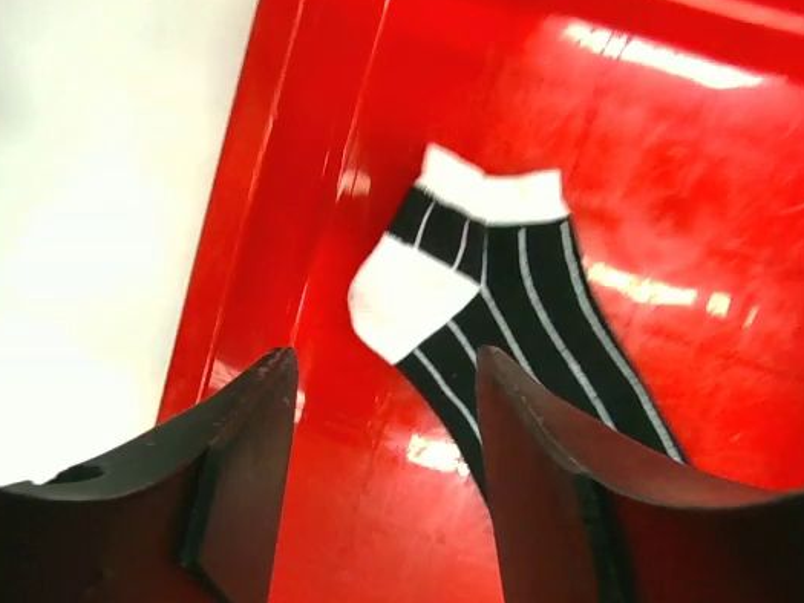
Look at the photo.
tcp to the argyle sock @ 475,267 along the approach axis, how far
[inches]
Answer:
Approximately 3.0 inches.
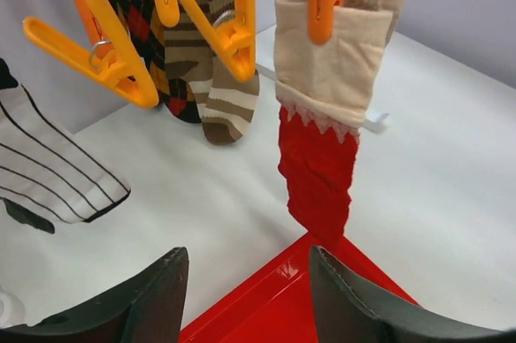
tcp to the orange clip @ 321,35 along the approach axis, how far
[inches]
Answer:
Approximately 5.3 inches.
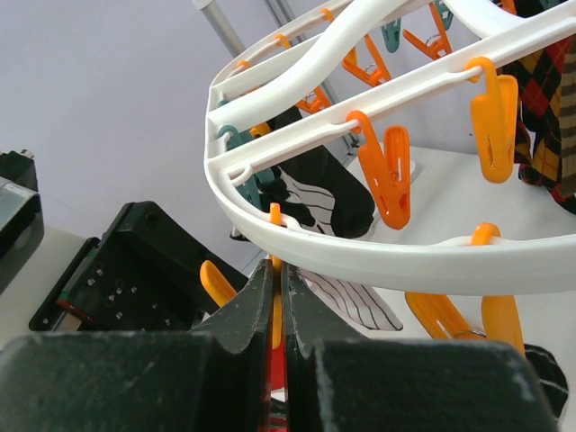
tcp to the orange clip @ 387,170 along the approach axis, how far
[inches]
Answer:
Approximately 2.6 inches.
